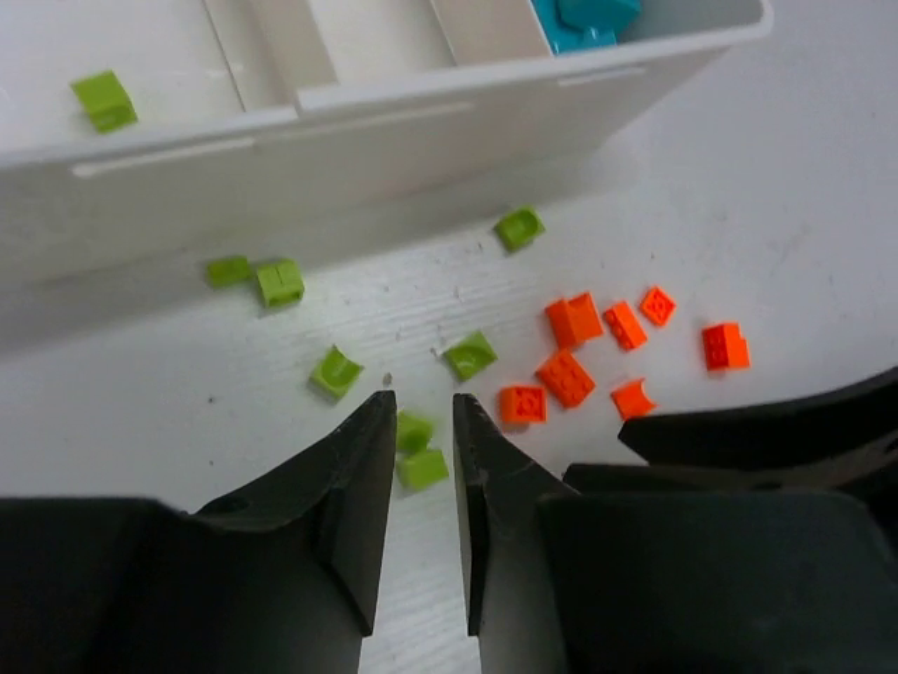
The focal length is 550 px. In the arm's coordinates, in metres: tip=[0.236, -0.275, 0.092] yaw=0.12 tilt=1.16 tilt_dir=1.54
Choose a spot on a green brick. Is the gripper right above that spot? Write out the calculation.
Green brick: pixel (423, 469)
Going straight down, the gripper lands at: (373, 433)
Error right in the image: about 0.017 m
Error up in the image: about -0.015 m
Image right, in the arm's axes = (cos(yaw), sin(yaw)) = (cos(0.12), sin(0.12)) = (0.993, 0.120)
Image up, in the arm's axes = (-sin(yaw), cos(yaw)) = (-0.120, 0.993)
Move = error right * image right + error up * image up = 0.017 * (0.993, 0.120) + (-0.015) * (-0.120, 0.993) = (0.019, -0.013) m
New position = tip + move = (0.236, -0.275) + (0.019, -0.013) = (0.255, -0.288) m
Length of the move = sqrt(0.019^2 + (-0.013)^2) = 0.023 m
Lined up (within 0.02 m)? 0.023 >= 0.02, so no
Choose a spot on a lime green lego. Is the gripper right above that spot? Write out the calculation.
Lime green lego: pixel (104, 98)
Going straight down, the gripper lands at: (373, 433)
Error right in the image: about -0.110 m
Error up in the image: about 0.121 m
Image right, in the arm's axes = (cos(yaw), sin(yaw)) = (cos(0.12), sin(0.12)) = (0.993, 0.120)
Image up, in the arm's axes = (-sin(yaw), cos(yaw)) = (-0.120, 0.993)
Move = error right * image right + error up * image up = -0.110 * (0.993, 0.120) + 0.121 * (-0.120, 0.993) = (-0.124, 0.107) m
New position = tip + move = (0.236, -0.275) + (-0.124, 0.107) = (0.112, -0.168) m
Length of the move = sqrt((-0.124)^2 + 0.107^2) = 0.164 m
Lined up (within 0.02 m)? 0.164 >= 0.02, so no
